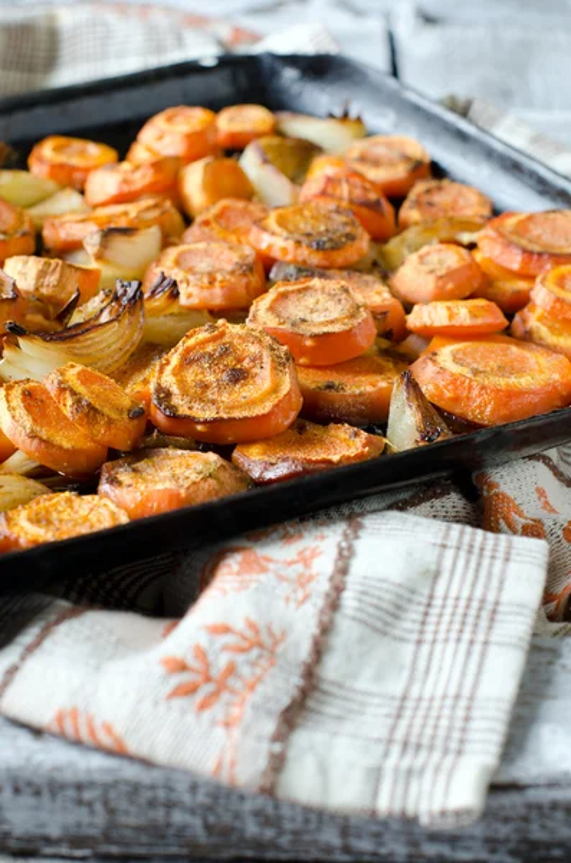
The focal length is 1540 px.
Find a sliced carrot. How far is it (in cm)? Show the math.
Position in the image: (305, 450)
Opposite edges: (233, 462), (383, 439)
Span in pixels = √((383 − 233)² + (462 − 439)²) = 152 px
True span ≈ 3.6 cm
Depth = focal length × true span ÷ span in pixels = 1540 × 3.6 ÷ 152 = 36.5 cm
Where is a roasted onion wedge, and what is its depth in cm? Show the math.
Position in the image: (413, 417)
Opposite edges: (400, 376), (422, 445)
Span in pixels = √((422 − 400)² + (445 − 376)²) = 72 px
True span ≈ 1.8 cm
Depth = focal length × true span ÷ span in pixels = 1540 × 1.8 ÷ 72 = 38.5 cm
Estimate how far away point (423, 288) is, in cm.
44.2
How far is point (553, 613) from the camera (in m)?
0.373
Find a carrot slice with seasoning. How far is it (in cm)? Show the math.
Position in the image: (226, 386)
Opposite edges: (153, 391), (297, 380)
Span in pixels = √((297 − 153)² + (391 − 380)²) = 144 px
True span ≈ 3.5 cm
Depth = focal length × true span ÷ span in pixels = 1540 × 3.5 ÷ 144 = 37.4 cm
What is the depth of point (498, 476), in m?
0.379
